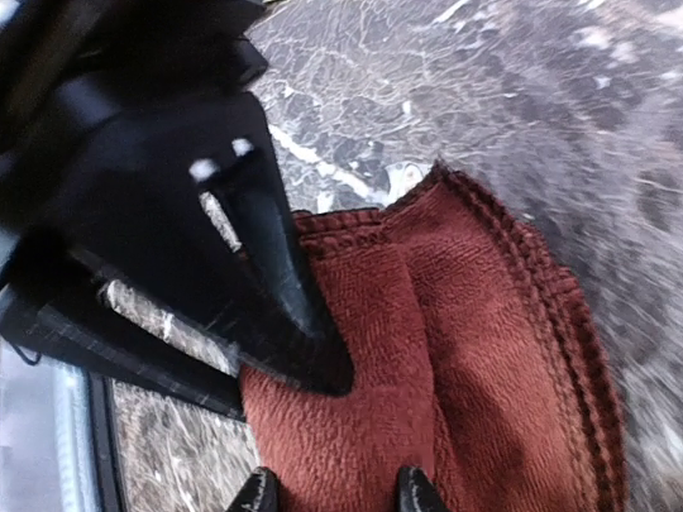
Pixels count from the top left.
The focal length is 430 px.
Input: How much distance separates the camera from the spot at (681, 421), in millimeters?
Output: 80
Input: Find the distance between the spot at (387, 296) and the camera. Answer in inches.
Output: 4.5
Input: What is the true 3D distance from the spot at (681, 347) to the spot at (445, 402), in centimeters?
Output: 6.5
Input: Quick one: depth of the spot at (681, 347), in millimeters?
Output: 86
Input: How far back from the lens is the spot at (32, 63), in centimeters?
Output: 5.1
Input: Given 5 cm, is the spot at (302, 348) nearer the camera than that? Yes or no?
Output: No.
